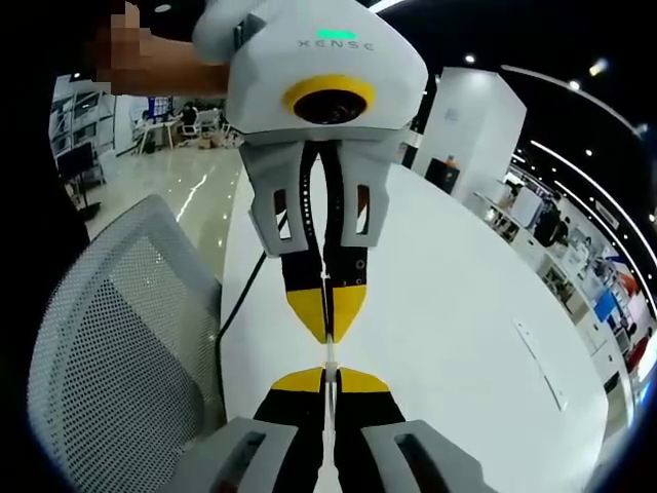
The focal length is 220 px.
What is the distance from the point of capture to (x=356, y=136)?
0.095 meters

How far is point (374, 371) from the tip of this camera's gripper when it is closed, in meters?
0.152

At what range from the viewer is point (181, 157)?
3197mm

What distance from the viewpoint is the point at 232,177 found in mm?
2802

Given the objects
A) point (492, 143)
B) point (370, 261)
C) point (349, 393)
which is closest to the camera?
point (349, 393)

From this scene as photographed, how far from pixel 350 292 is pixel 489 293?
20.49 inches

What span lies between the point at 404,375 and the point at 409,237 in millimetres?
395

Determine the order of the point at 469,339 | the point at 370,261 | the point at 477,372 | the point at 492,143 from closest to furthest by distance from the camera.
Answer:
the point at 477,372, the point at 469,339, the point at 370,261, the point at 492,143

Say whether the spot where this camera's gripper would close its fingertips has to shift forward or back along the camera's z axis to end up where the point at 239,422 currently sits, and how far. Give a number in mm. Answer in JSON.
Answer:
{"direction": "back", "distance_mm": 74}

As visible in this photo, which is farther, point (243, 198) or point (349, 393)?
point (243, 198)

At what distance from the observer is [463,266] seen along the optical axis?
1.707 ft

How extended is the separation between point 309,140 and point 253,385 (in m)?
0.234

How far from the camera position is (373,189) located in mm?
115

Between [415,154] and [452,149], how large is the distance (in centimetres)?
78.1

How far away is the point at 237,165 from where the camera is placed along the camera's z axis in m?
3.172

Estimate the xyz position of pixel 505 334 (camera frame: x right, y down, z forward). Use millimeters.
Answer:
(393, 155, 348)

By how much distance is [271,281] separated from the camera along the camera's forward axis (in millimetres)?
326

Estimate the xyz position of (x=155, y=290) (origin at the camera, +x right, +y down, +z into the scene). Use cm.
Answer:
(-19.9, 2.9, 18.9)

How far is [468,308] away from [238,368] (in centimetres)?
43.6

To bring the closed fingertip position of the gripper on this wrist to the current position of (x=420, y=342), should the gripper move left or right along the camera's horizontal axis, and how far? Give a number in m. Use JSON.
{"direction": "right", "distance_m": 0.128}

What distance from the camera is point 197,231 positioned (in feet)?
5.632

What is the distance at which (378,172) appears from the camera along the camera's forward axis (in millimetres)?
111

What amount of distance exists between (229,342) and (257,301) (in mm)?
76

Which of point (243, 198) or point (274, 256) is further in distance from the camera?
point (243, 198)

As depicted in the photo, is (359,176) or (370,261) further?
(370,261)

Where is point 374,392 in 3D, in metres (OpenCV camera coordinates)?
(0.019, 0.054, 0.079)

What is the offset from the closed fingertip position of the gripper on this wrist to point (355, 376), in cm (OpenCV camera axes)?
(0.1, -0.2, -3.4)
